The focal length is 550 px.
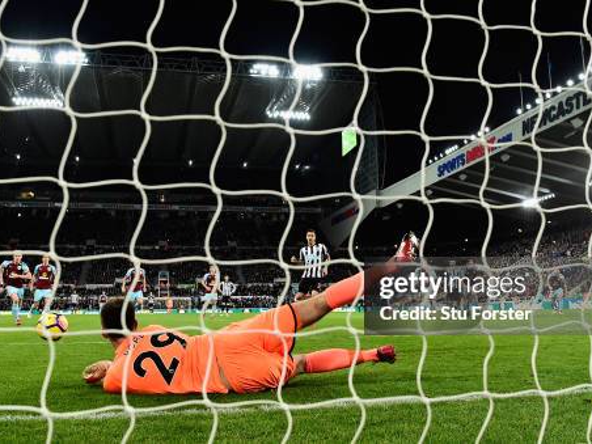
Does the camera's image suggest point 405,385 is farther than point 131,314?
Yes

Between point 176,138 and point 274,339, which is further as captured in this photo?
point 176,138

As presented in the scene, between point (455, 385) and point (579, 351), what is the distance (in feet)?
8.97

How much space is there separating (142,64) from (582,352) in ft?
57.6

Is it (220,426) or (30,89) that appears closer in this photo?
(220,426)

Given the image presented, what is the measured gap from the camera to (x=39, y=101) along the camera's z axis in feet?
71.5

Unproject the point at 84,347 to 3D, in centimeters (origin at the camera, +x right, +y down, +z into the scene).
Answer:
(-263, 156, 683)

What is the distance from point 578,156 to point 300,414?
48.8 feet

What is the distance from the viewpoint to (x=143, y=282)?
50.9 ft

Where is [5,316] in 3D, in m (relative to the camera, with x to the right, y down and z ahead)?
(-9.28, 3.02, 17.57)

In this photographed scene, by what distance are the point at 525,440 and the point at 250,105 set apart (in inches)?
844

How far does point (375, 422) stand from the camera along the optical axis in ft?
9.30

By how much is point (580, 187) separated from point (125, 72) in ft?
53.1

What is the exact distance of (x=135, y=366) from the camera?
11.2ft

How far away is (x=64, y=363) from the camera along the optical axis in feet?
17.3

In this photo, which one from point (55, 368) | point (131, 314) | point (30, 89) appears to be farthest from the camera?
point (30, 89)

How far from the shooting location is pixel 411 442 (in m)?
2.48

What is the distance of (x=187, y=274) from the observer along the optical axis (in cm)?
2787

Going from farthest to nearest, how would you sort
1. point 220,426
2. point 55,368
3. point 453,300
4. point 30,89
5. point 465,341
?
point 30,89 > point 453,300 > point 465,341 > point 55,368 > point 220,426

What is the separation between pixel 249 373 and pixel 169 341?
1.75 ft

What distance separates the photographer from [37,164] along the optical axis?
29.8 m

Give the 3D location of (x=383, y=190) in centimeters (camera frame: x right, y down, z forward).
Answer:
(344, -124, 2185)

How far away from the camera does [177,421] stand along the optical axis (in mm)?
2859
